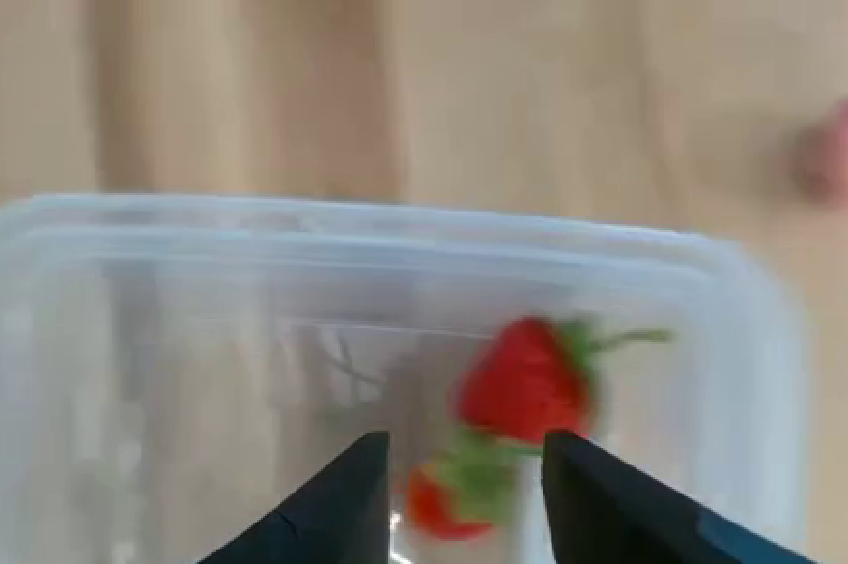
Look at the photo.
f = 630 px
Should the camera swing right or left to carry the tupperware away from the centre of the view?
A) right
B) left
A)
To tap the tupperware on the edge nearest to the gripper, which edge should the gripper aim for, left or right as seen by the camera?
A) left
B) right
B)
